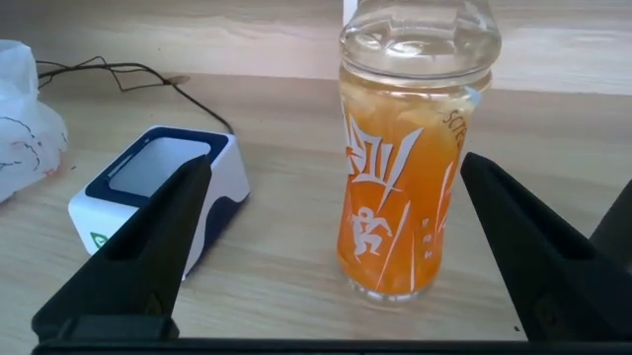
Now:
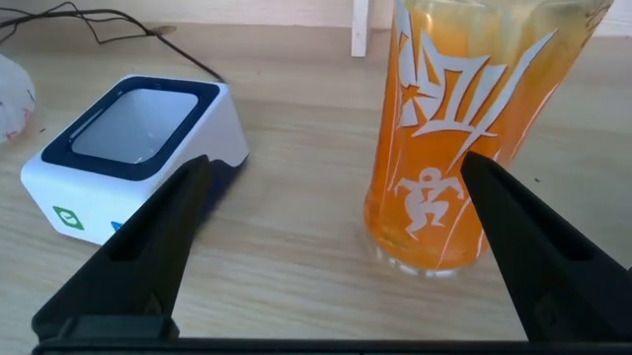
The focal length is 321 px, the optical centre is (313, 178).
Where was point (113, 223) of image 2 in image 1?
hidden
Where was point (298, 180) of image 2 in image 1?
[290, 214]
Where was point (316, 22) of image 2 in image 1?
[313, 75]
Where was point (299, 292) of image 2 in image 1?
[287, 305]
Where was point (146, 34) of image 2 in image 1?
[163, 83]
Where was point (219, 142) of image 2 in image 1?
[227, 181]
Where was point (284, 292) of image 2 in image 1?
[275, 305]
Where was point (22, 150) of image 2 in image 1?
[56, 185]
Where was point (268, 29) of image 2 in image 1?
[271, 81]
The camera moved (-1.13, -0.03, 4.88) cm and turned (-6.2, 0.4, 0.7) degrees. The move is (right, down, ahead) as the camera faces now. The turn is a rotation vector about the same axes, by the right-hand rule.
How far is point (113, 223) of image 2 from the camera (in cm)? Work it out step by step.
Match in image 1: hidden, so can't triangulate
Depth by eye ≈ 18.2 cm
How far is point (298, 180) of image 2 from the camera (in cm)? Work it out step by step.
Match in image 1: (290, 214)
Lens distortion: small
With the camera's turn undone = (290, 214) rotated by (6.2, -0.4, -0.7) degrees = (288, 179)
Disparity in x = 288 - 298 = -10 px
Pixels from centre = 288 - 313 = -25 px
Depth = (focal length · move right - pixels from centre · move ahead) / disparity = (321 · (-1.13) - (-25) · 4.88) / (-10) = (-362.73 - (-122)) / (-10) = -240.73 / (-10) = 24.1 cm
